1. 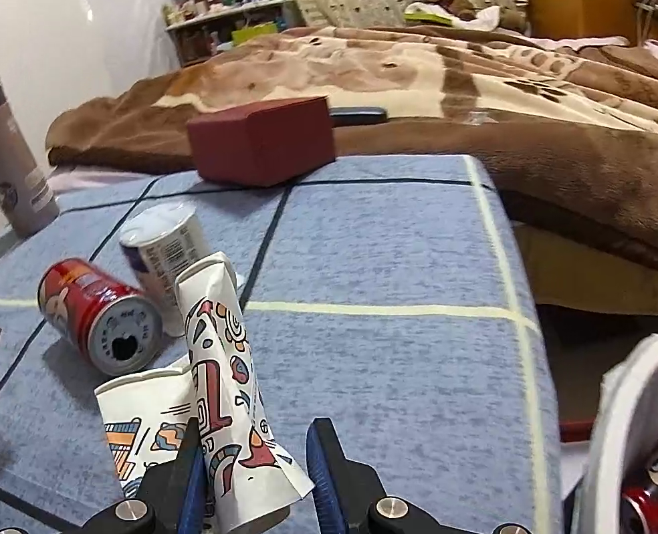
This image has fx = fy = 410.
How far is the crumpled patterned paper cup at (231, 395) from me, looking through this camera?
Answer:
9.4 cm.
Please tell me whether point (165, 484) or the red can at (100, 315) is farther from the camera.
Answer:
The red can at (100, 315).
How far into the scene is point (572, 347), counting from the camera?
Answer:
75.0 cm.
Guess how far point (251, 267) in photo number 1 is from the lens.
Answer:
27.0 cm.
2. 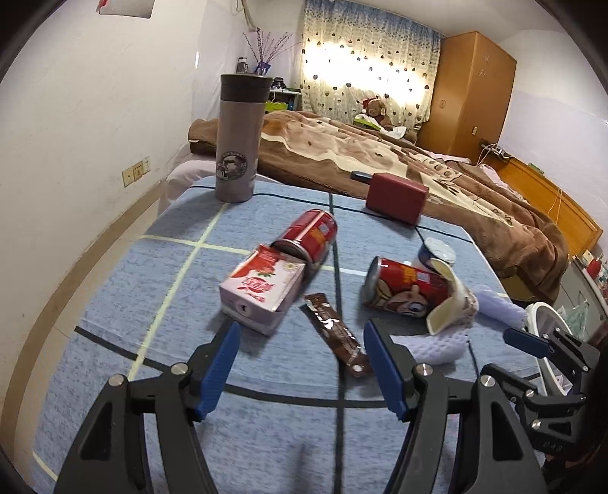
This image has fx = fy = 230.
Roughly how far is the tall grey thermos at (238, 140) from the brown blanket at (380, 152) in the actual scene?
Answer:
88.6 cm.
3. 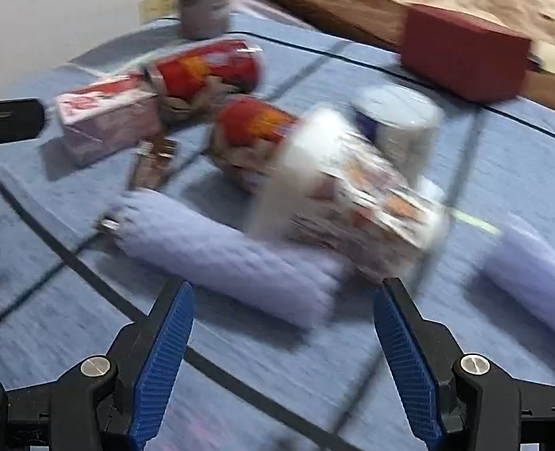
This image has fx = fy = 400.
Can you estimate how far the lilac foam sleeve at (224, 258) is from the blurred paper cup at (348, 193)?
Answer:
6.0 cm.
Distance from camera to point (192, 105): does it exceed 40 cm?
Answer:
Nope.
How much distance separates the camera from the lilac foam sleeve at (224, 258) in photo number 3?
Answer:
17.5 cm.
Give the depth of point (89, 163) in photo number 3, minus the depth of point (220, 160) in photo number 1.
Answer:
-9.3 cm.
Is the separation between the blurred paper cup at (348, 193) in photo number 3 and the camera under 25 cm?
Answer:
Yep.
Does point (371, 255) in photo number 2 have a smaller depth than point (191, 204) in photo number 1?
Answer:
Yep.
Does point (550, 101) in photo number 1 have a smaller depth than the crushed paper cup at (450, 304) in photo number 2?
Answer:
Nope.
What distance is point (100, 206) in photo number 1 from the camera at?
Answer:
39.9 cm.
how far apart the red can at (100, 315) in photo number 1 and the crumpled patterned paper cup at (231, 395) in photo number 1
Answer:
12.6 cm.
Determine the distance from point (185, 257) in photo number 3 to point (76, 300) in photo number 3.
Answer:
6.7 cm.
